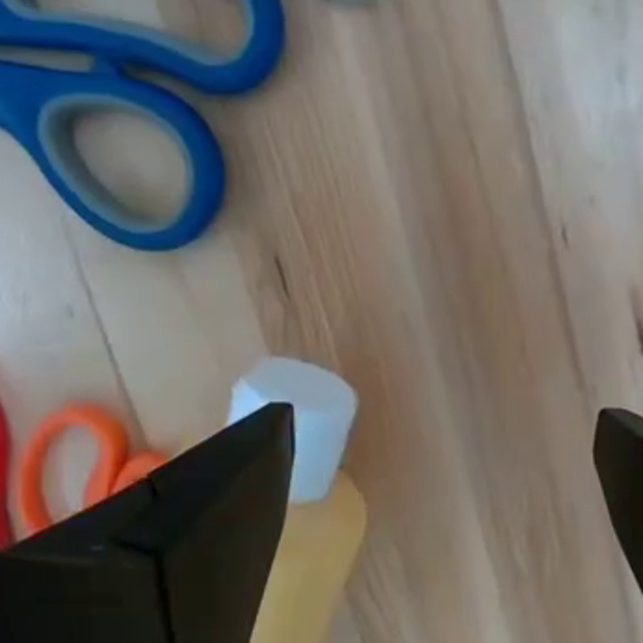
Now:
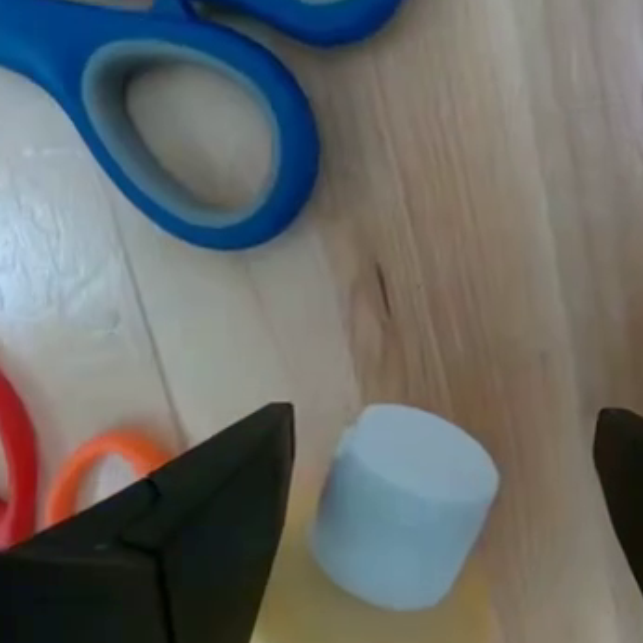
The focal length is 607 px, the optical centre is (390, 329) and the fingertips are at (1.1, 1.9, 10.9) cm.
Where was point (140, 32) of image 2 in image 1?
[82, 88]
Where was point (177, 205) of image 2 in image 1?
[117, 218]
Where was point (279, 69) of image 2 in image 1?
[190, 113]
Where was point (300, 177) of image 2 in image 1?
[210, 193]
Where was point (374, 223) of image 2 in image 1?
[271, 226]
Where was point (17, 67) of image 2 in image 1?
out of view
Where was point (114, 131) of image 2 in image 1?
[65, 162]
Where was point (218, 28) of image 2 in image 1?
[141, 84]
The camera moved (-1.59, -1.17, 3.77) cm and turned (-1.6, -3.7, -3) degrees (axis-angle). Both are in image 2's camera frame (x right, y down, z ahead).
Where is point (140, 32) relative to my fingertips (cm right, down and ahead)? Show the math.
Same point in image 1: (82, 88)
Lens distortion: small
Without the rotation = (82, 88) rotated by (1.6, 3.7, 3) degrees = (140, 61)
Disparity in y = 61 − 32 = 29 px
Pixels from centre = 61 − 329 = -268 px
Depth = (focal length × move down − pixels from centre × move ahead) / disparity = (607 × (-1.17) − (-268) × 3.77) / 29 = (-710.19 − (-1010.36)) / 29 = 300.17 / 29 = 10.4 cm
Right of the camera = (x − centre x) × depth / focal length = (140 − 390) × 10.4 / 607 = -4.3 cm
Down from the camera = (y − centre y) × depth / focal length = (32 − 329) × 10.4 / 607 = -5.1 cm
From the fingertips = (right, down, depth) − fingertips = (-4.3, -5.1, 10.4) − (1.1, 1.9, 10.9) = (-5.4, -7.0, -0.5) cm
Would the fingertips close on that exact spot? no
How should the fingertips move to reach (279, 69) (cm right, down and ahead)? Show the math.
Same point in image 1: (190, 113)
Lens distortion: small
Without the rotation = (190, 113) rotated by (1.6, 3.7, 3) degrees = (243, 89)
Disparity in x = 243 − 279 = -36 px
Pixels from centre = 243 − 390 = -147 px
Depth = (focal length × move right − pixels from centre × move ahead) / disparity = (607 × (-1.59) − (-147) × 3.77) / (-36) = (-965.13 − (-554.19)) / (-36) = -410.94 / (-36) = 11.4 cm
Right of the camera = (x − centre x) × depth / focal length = (279 − 390) × 11.4 / 607 = -2.1 cm
Down from the camera = (y − centre y) × depth / focal length = (69 − 329) × 11.4 / 607 = -4.9 cm
From the fingertips = (right, down, depth) − fingertips = (-2.1, -4.9, 11.4) − (1.1, 1.9, 10.9) = (-3.2, -6.8, 0.5) cm
Would the fingertips close on that exact spot? no
